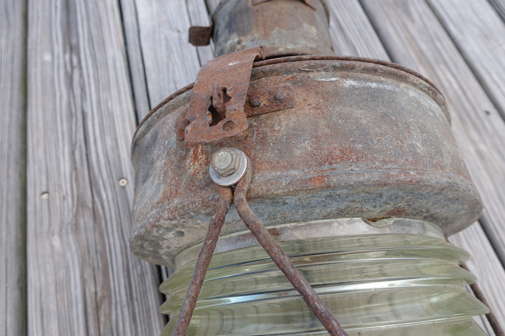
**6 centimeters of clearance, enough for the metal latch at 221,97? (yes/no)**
Yes

